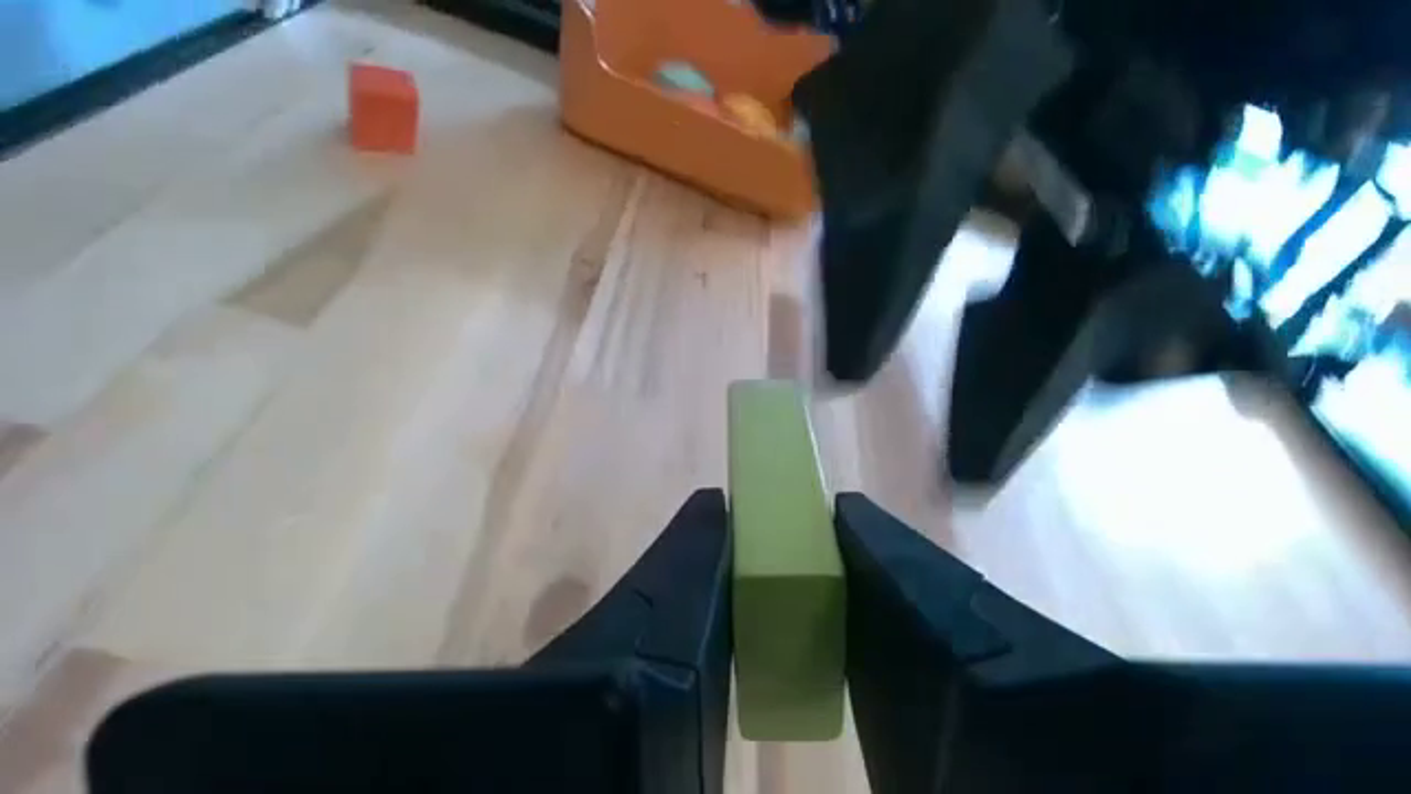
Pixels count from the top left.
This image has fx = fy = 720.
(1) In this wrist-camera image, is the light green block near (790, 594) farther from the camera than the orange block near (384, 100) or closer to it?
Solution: closer
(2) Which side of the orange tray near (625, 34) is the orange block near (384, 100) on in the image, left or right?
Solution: left
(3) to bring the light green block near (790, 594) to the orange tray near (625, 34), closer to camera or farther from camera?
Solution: farther
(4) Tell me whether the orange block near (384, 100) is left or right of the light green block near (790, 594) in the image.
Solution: left
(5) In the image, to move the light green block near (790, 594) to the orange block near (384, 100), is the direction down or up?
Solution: up
